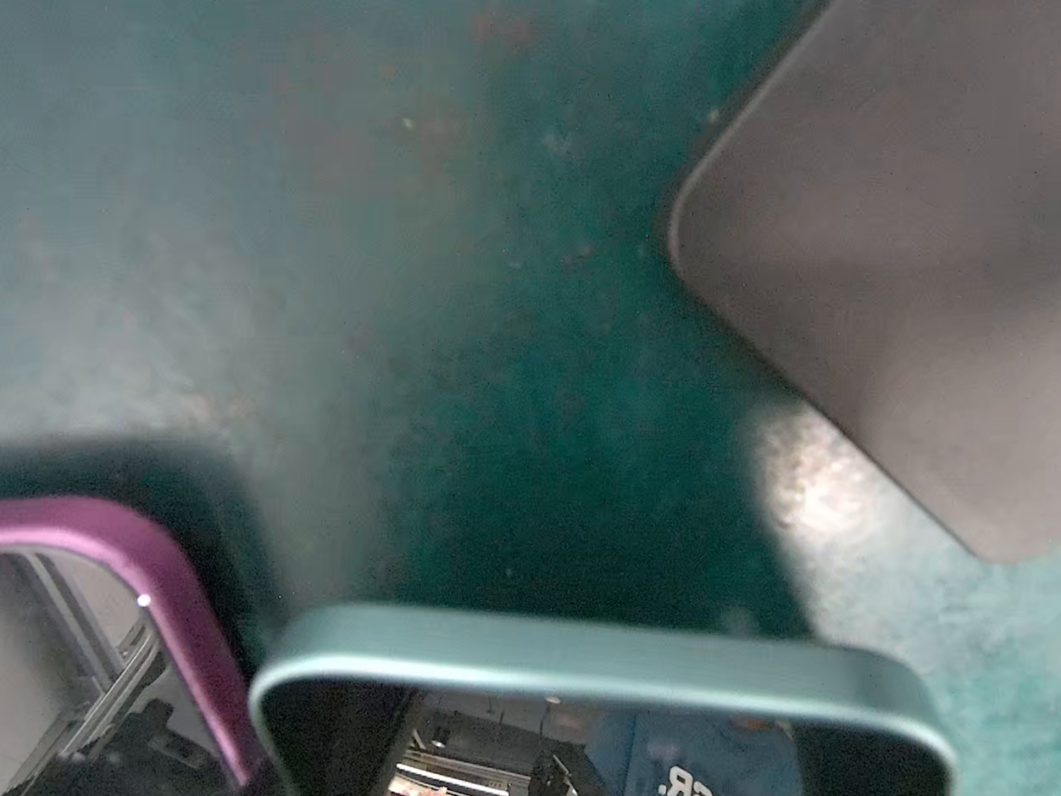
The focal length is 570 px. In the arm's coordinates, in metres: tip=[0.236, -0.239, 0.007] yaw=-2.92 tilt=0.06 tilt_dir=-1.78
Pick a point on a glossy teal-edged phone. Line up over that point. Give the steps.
Glossy teal-edged phone: at (600, 793)
Where the gripper would land: (569, 718)
Offset right in the picture ≈ 0.006 m
Offset up in the picture ≈ -0.007 m
Picture right, in the arm's axes = (cos(yaw), sin(yaw)) = (cos(-2.92), sin(-2.92)) = (-0.976, -0.220)
Picture up, in the arm's axes = (-sin(yaw), cos(yaw)) = (0.220, -0.976)
Move = offset right × picture right + offset up × picture up = 0.006 × (-0.976, -0.220) + (-0.007) × (0.220, -0.976) = (-0.007, 0.006) m
Target = tip + move = (0.236, -0.239) + (-0.007, 0.006) = (0.229, -0.233) m
Length of the move = √((-0.007)² + 0.006²) = 0.009 m
Lined up before moving (within 0.02 m)? 0.009 < 0.02, so yes
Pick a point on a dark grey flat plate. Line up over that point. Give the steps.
Dark grey flat plate: at (1002, 256)
Where the gripper would land: (569, 718)
Offset right in the picture ≈ 0.049 m
Offset up in the picture ≈ 0.072 m
Picture right, in the arm's axes = (cos(yaw), sin(yaw)) = (cos(-2.92), sin(-2.92)) = (-0.976, -0.220)
Picture up, in the arm's axes = (-sin(yaw), cos(yaw)) = (0.220, -0.976)
Move = offset right × picture right + offset up × picture up = 0.049 × (-0.976, -0.220) + 0.072 × (0.220, -0.976) = (-0.032, -0.081) m
Target = tip + move = (0.236, -0.239) + (-0.032, -0.081) = (0.204, -0.320) m
Length of the move = √((-0.032)² + (-0.081)²) = 0.087 m
Lined up before moving (within 0.02 m)? 0.087 ≥ 0.02, so no
